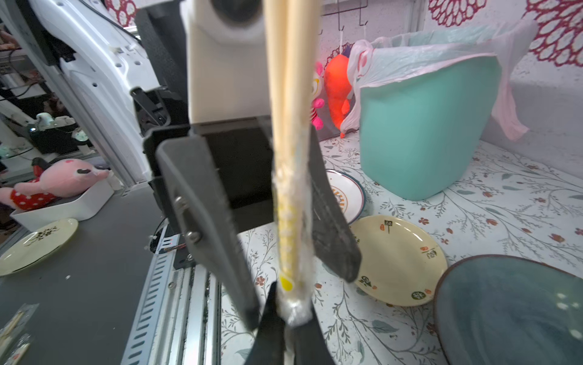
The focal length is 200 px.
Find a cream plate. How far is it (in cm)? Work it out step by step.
Location: (397, 259)
Endpoints: (397, 218), (403, 306)
Apparent span = √((403 - 397)² + (306 - 218)²) = 88 px
Physical span ≈ 14.4 cm
Depth = focal length × physical span / apparent span = 200 × 14.4 / 88 = 32.7 cm
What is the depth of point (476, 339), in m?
0.23
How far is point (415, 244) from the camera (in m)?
0.34
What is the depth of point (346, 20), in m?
0.60
